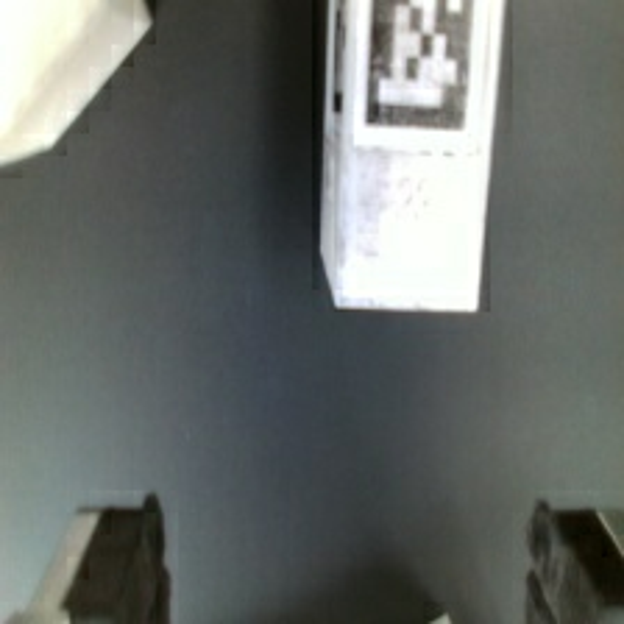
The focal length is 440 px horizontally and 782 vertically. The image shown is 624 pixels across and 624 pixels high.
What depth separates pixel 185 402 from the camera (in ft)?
0.397

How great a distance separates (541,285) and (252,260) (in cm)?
8.2

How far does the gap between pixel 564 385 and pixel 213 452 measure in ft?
0.339

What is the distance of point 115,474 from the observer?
0.122 m

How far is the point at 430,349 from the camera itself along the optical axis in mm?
125

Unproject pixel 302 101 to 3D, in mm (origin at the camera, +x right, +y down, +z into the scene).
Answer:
(-4, -29, 112)

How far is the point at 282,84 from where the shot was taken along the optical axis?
111mm

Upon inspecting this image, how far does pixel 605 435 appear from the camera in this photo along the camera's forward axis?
13.5 cm

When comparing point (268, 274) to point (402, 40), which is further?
point (268, 274)

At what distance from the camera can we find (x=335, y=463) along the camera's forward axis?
0.128m

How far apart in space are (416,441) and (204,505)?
0.062m

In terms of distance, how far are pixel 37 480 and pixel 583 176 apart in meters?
0.157

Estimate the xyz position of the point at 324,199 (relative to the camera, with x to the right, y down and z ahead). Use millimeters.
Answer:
(2, -15, 108)

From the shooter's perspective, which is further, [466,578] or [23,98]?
[466,578]

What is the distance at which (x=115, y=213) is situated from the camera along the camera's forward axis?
112 mm

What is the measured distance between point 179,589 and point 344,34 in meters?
0.099

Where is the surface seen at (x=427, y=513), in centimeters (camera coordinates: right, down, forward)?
(3.4, 3.5, 13.3)

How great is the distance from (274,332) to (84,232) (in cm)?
5.0

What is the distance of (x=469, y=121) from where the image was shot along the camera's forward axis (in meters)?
0.084

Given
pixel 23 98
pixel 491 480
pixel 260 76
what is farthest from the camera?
pixel 491 480

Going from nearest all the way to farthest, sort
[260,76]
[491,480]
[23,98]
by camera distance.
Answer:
1. [23,98]
2. [260,76]
3. [491,480]

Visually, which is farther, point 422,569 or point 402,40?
point 422,569

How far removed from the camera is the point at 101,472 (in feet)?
0.399
